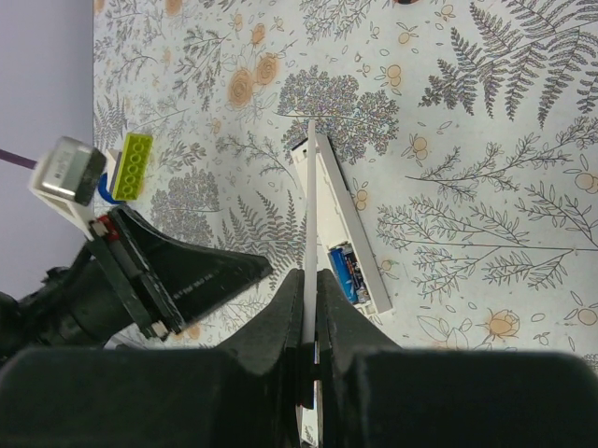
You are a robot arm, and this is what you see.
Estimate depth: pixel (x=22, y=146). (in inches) 27.3
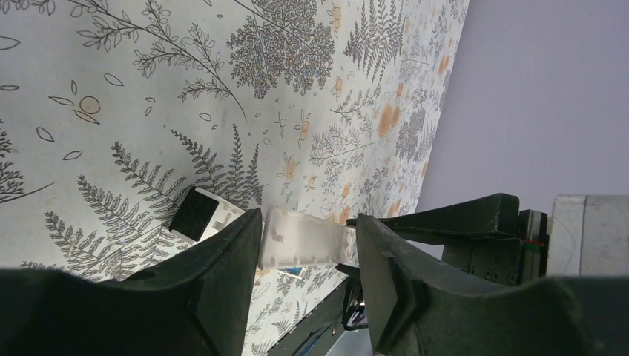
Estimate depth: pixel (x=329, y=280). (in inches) 16.7
